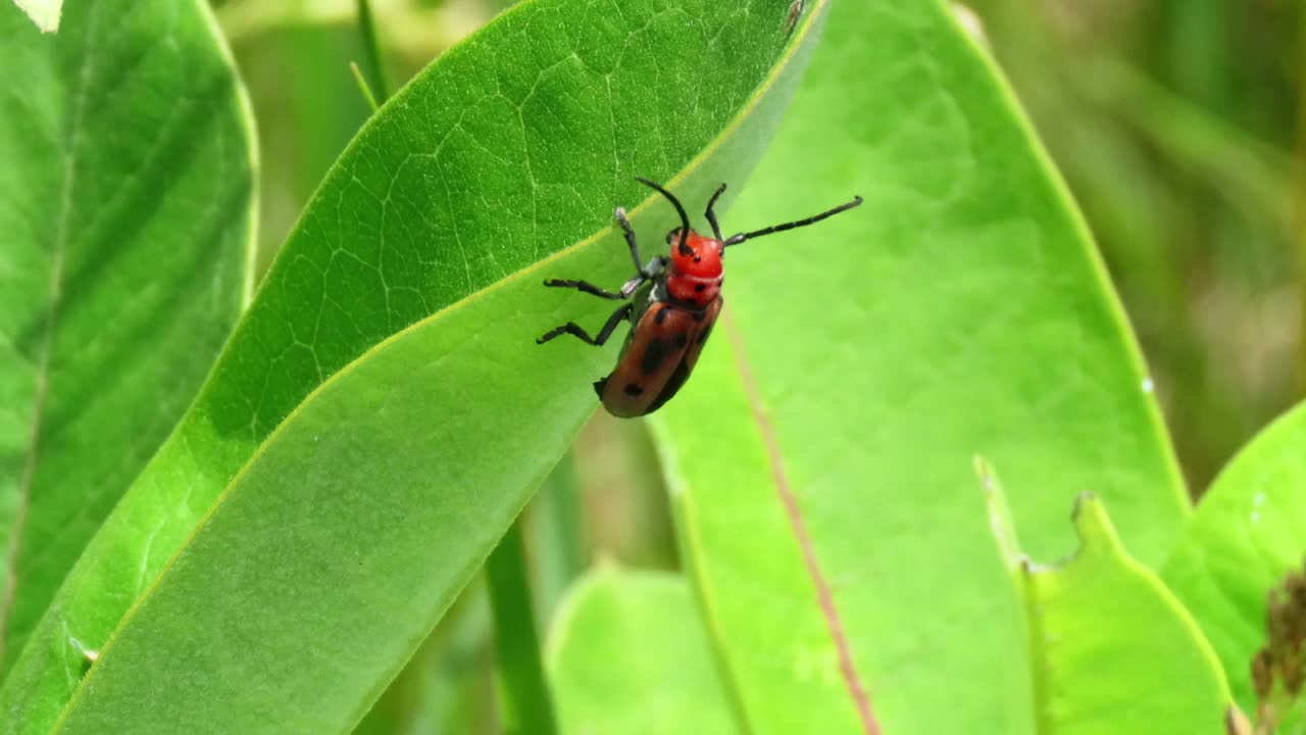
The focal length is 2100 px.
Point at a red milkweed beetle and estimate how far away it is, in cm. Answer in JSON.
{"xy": [663, 307], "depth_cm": 11.7}
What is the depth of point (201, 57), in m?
0.104
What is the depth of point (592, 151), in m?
0.090
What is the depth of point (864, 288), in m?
0.121
